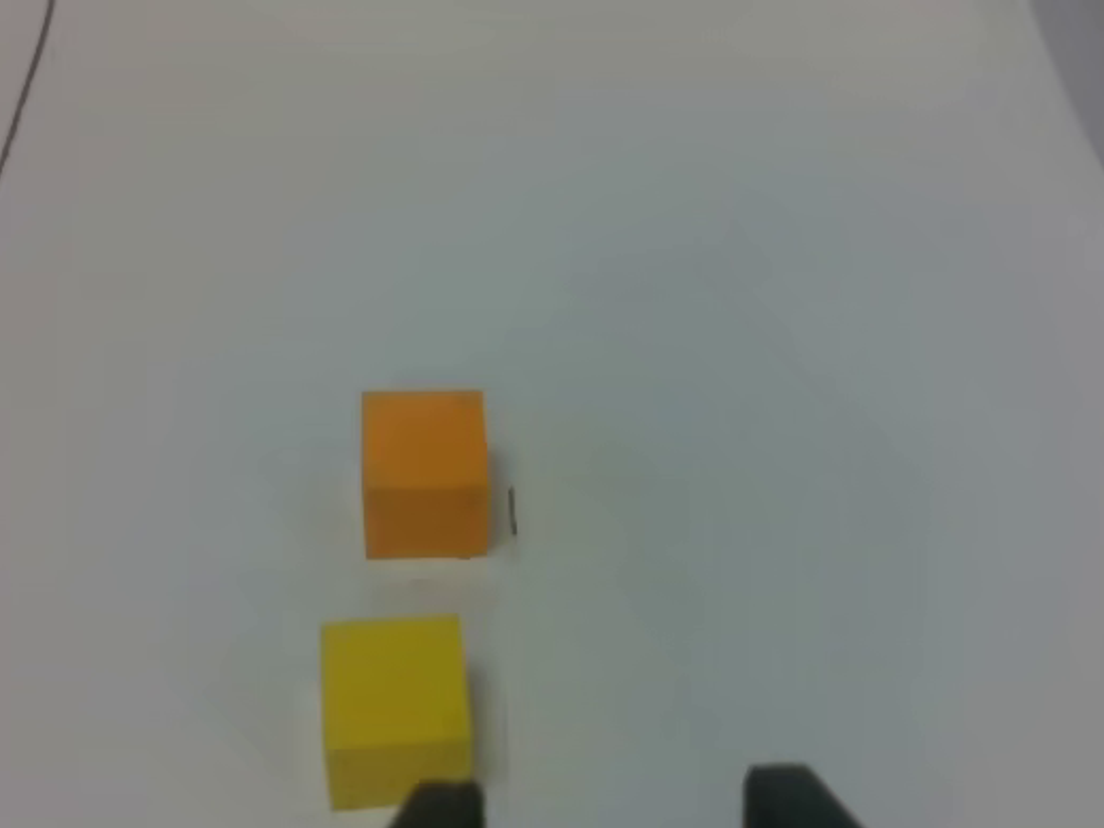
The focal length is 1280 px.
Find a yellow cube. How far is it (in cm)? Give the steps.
Pixel: (396, 709)
Opposite edges: (321, 717), (468, 706)
Size in the image = √((468 - 321)² + (717 - 706)²) = 147 px
Actual size ≈ 3.9 cm
Distance = focal length × actual size / size in the image = 1280 × 3.9 / 147 = 34.0 cm
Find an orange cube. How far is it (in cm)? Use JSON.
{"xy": [424, 475], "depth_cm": 39.4}
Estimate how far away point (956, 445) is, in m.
0.472
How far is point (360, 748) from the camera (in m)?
0.342
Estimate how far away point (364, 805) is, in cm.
36.3
